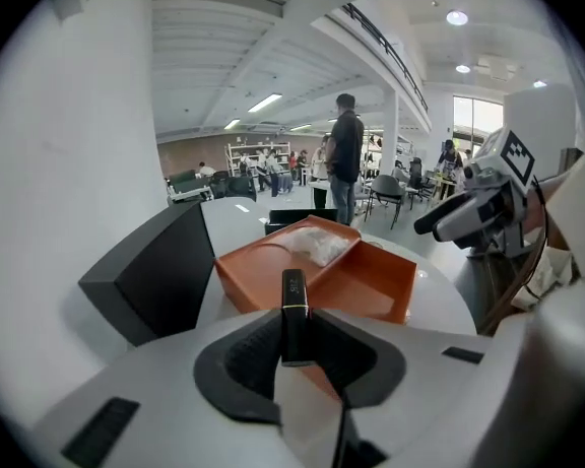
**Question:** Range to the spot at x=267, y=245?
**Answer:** approx. 27.4 cm

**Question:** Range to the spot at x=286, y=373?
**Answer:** approx. 14.6 cm

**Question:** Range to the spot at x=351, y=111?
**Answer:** approx. 125.2 cm

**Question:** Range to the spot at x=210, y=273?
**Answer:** approx. 30.6 cm

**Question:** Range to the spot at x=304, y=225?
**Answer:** approx. 34.3 cm

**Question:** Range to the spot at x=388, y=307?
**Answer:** approx. 21.5 cm

